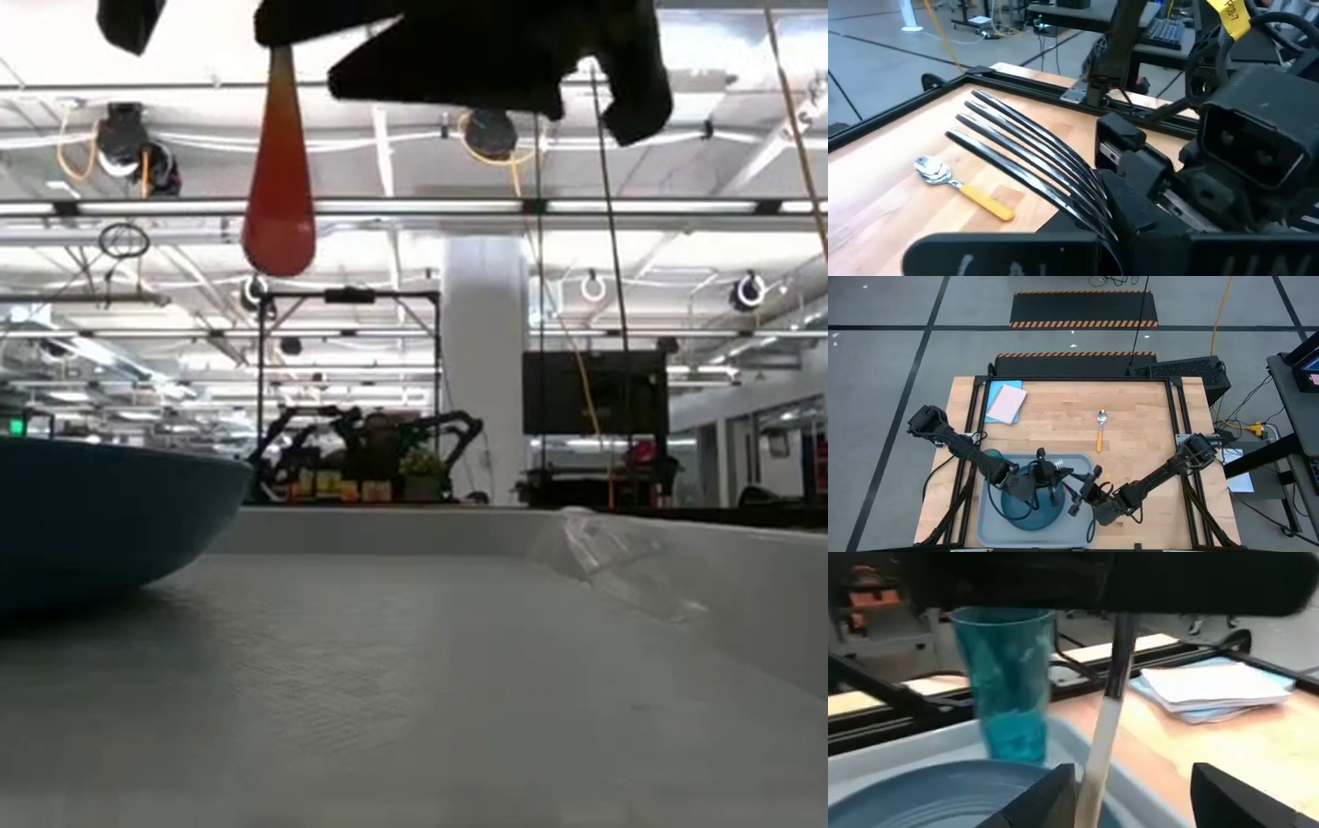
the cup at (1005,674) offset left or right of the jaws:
Left by 9 cm
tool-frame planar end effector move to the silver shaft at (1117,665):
Left by 0 cm, then up by 3 cm
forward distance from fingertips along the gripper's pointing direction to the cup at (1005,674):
23 cm
